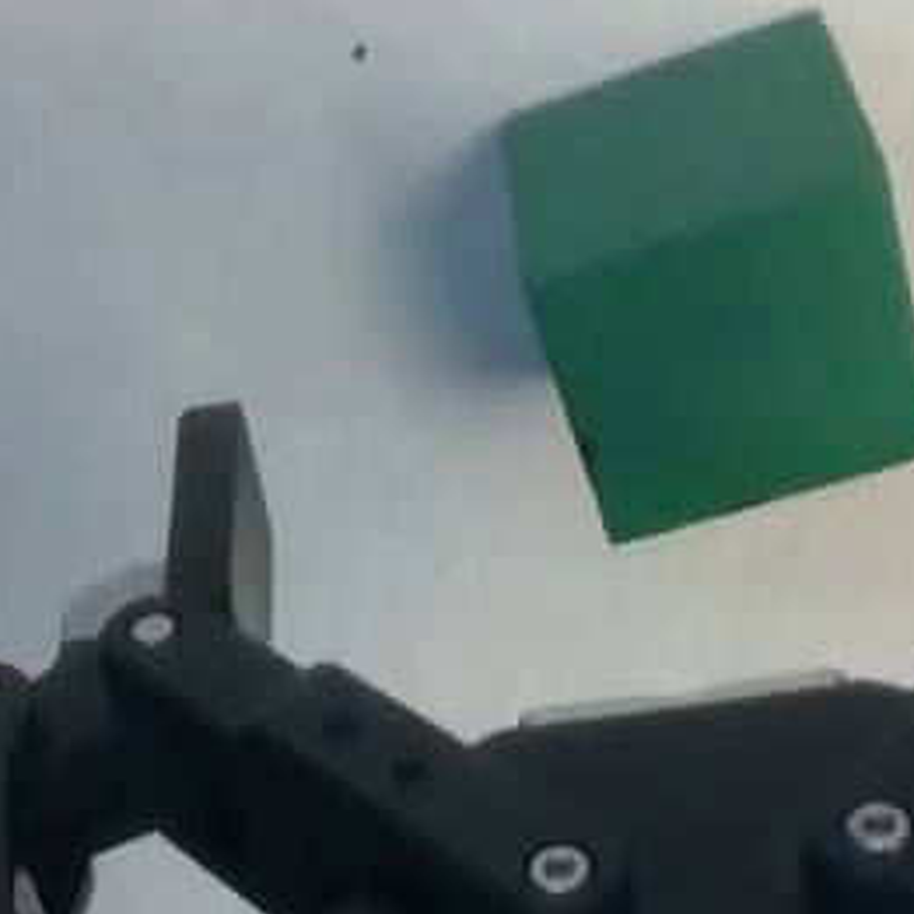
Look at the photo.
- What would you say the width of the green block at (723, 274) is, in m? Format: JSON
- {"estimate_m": 0.049}
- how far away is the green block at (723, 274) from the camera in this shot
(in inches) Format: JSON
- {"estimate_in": 11.3}
